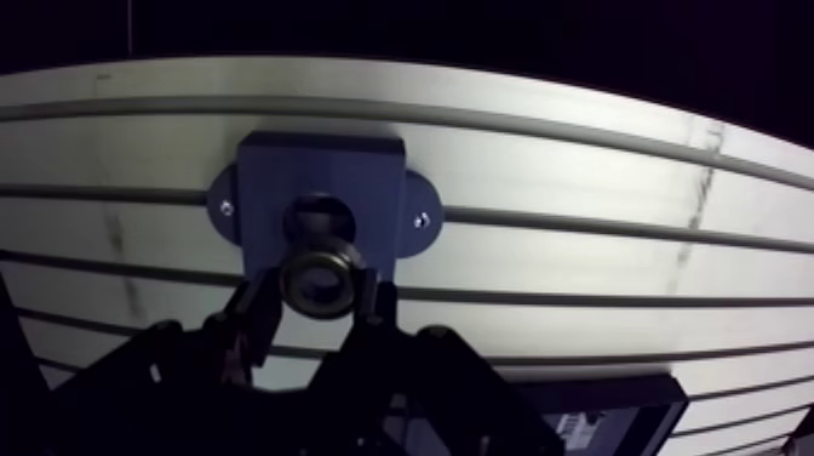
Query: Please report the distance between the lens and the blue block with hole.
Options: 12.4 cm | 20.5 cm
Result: 20.5 cm
